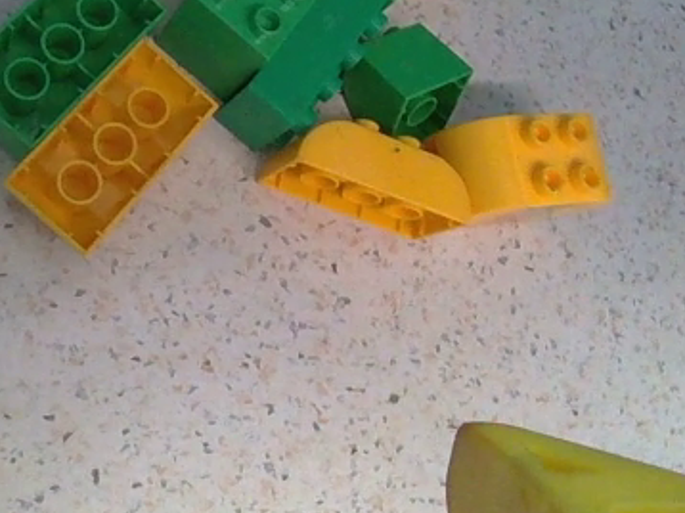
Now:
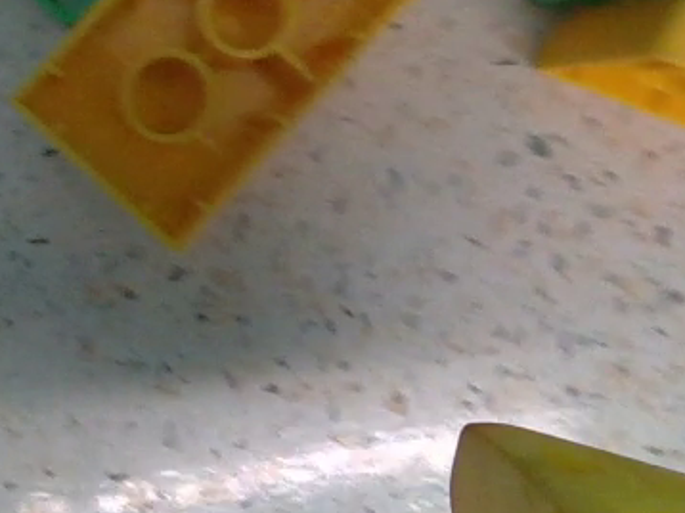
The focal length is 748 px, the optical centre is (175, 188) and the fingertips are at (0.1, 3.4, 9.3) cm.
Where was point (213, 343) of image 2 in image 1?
[101, 333]
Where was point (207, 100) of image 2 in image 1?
[99, 186]
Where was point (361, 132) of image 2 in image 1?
[173, 215]
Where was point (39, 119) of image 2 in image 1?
[18, 191]
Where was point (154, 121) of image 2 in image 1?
[73, 195]
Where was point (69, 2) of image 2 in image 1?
[24, 143]
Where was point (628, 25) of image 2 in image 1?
[288, 152]
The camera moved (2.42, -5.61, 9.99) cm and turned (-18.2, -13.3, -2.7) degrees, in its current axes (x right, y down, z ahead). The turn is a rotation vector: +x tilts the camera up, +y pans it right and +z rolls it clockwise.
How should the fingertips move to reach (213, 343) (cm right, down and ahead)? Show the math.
Match in image 1: (101, 333)
Lens distortion: small
Corrected for the turn = (101, 333) rotated by (18.2, 13.3, 2.7) degrees = (276, 93)
Shift in y = 93 − 343 = -250 px
Pixels from centre = 93 − 188 = -95 px
Depth = (focal length × move down − pixels from centre × move ahead) ÷ shift = (748 × (-5.61) − (-95) × 9.99) ÷ (-250) = (-4196.28 − (-949.05)) ÷ (-250) = -3247.23 ÷ (-250) = 13.0 cm
Right of the camera = (x − centre x) × depth ÷ focal length = (213 − 175) × 13.0 ÷ 748 = 0.7 cm
Down from the camera = (y − centre y) × depth ÷ focal length = (343 − 188) × 13.0 ÷ 748 = 2.7 cm
Offset = (right, down, depth) − fingertips = (0.7, 2.7, 13.0) − (0.1, 3.4, 9.3) = (0.6, -0.7, 3.7) cm
Would the fingertips close on that exact spot? no
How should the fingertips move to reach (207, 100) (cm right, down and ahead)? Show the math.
Match in image 1: (99, 186)
Lens distortion: small
Corrected for the turn = (99, 186) rotated by (18.2, 13.3, 2.7) degrees = (282, -61)
Shift in y = -61 − 100 = -161 px
Pixels from centre = -61 − 188 = -249 px
Depth = (focal length × move down − pixels from centre × move ahead) ÷ shift = (748 × (-5.61) − (-249) × 9.99) ÷ (-161) = (-4196.28 − (-2487.51)) ÷ (-161) = -1708.77 ÷ (-161) = 10.6 cm
Right of the camera = (x − centre x) × depth ÷ focal length = (207 − 175) × 10.6 ÷ 748 = 0.5 cm
Down from the camera = (y − centre y) × depth ÷ focal length = (100 − 188) × 10.6 ÷ 748 = -1.2 cm
Offset = (right, down, depth) − fingertips = (0.5, -1.2, 10.6) − (0.1, 3.4, 9.3) = (0.4, -4.6, 1.3) cm
Would the fingertips close on that exact spot? no
